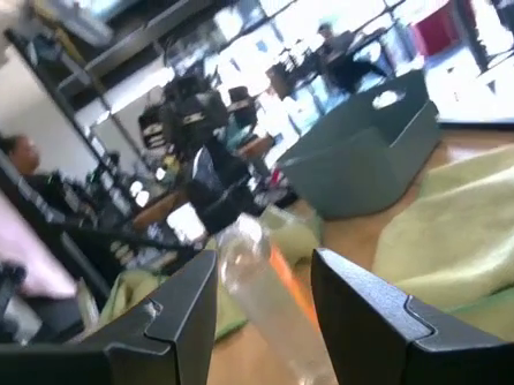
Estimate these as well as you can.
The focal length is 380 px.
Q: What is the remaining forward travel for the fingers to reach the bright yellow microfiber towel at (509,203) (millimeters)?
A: 207 millimeters along the approach axis.
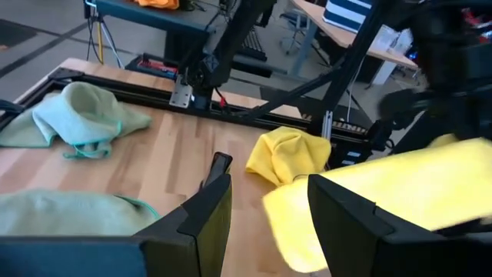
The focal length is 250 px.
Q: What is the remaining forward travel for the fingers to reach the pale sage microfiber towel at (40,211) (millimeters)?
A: 193 millimeters along the approach axis.
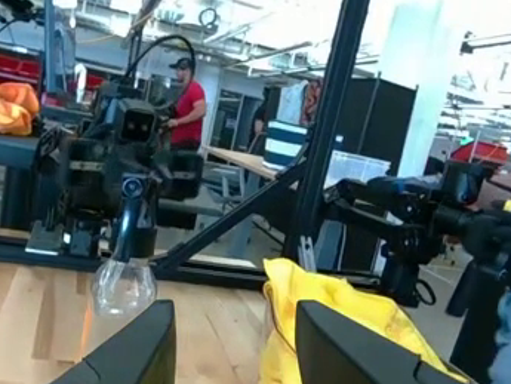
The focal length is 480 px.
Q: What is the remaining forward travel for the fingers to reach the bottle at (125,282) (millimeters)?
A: 192 millimeters along the approach axis.
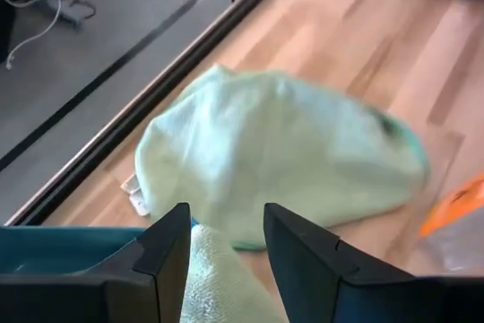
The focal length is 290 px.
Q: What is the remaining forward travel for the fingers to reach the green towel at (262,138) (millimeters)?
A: 237 millimeters along the approach axis.
